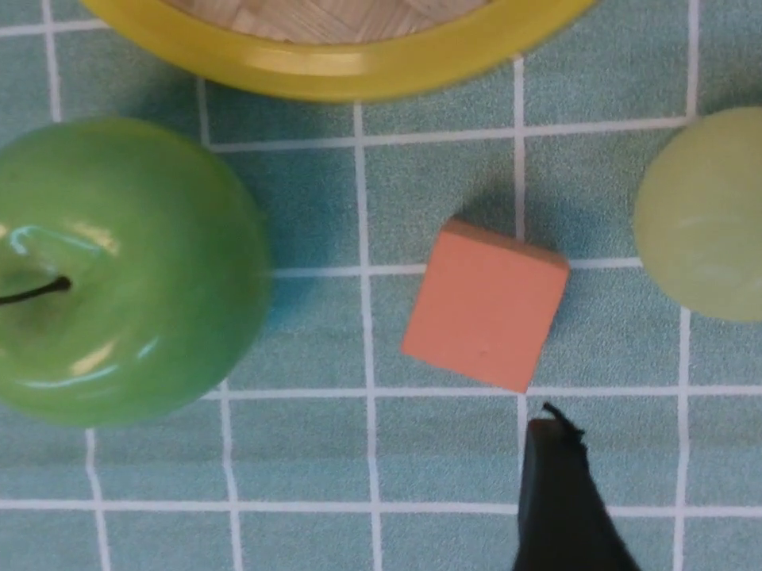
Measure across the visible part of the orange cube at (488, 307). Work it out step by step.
Real size ≈ 3.5 cm
Edges: (422, 284), (549, 328)
Apparent size = √((549 - 422)² + (328 - 284)²) = 134 px
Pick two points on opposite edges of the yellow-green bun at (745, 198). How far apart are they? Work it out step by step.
Real size ≈ 5.4 cm
Edges: (745, 106), (745, 321)
Apparent size = 321 - 106 = 215 px
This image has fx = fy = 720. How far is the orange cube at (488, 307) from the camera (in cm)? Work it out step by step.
Distance = focal length · real size / apparent size = 720 · 3.5 / 134 = 18.8 cm
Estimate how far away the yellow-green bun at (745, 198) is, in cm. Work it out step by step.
Distance = focal length · real size / apparent size = 720 · 5.4 / 215 = 18.1 cm
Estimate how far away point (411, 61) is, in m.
0.194
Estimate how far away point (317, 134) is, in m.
0.218
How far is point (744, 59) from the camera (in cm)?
20.1
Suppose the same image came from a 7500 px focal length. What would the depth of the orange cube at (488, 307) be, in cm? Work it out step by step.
Distance = focal length · real size / apparent size = 7500 · 3.5 / 134 = 195.9 cm
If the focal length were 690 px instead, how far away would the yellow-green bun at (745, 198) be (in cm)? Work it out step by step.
Distance = focal length · real size / apparent size = 690 · 5.4 / 215 = 17.3 cm
